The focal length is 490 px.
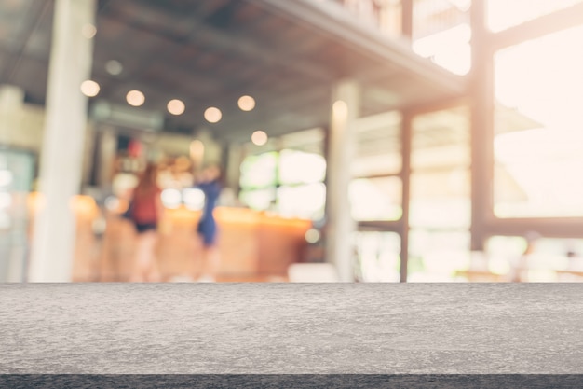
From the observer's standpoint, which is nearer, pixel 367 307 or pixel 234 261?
pixel 367 307

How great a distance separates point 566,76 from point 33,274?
6713 mm

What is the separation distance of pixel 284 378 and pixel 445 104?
7.56 meters

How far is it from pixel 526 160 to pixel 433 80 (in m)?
1.68

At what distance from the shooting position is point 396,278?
788 cm

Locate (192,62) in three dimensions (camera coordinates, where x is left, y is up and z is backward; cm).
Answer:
(140, 186, -690)

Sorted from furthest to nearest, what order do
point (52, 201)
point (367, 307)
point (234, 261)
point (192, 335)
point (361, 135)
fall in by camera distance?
point (361, 135)
point (234, 261)
point (52, 201)
point (367, 307)
point (192, 335)

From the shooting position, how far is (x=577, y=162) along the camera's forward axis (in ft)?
20.1

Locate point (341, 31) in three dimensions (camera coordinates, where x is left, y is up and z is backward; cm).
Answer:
(-58, 189, -565)

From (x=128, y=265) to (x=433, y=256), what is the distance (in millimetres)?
4502

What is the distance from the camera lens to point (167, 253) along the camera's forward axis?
7027 mm

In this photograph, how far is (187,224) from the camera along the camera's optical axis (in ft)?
23.7

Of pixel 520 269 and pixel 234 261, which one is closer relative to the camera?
pixel 520 269

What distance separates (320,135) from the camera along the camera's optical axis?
33.3 feet

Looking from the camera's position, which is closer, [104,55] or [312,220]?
[104,55]

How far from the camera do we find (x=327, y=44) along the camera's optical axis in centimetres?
602

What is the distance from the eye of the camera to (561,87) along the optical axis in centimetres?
645

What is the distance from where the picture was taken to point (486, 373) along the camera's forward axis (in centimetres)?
75

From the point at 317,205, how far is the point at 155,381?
9419 millimetres

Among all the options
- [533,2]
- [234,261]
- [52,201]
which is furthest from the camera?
[234,261]

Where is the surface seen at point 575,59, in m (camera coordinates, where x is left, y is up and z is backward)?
(-3.66, 1.74, -6.31)

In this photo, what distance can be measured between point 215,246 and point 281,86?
2951 mm

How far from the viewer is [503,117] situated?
7.05 m
